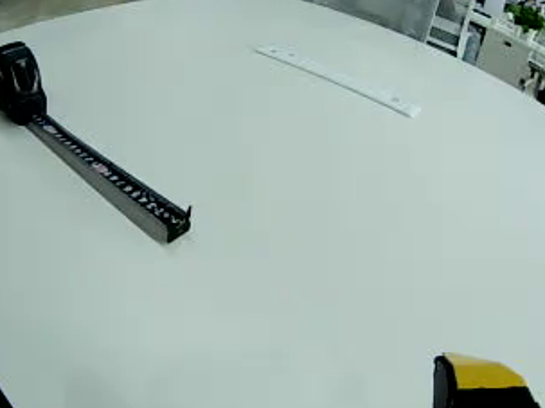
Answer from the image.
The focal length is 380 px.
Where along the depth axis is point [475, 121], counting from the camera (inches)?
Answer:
24.9
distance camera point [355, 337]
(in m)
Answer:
0.257
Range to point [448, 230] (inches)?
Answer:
14.6
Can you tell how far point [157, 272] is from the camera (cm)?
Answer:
26.3
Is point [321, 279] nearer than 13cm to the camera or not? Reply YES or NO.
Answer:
NO
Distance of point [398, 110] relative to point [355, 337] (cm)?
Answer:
42.3
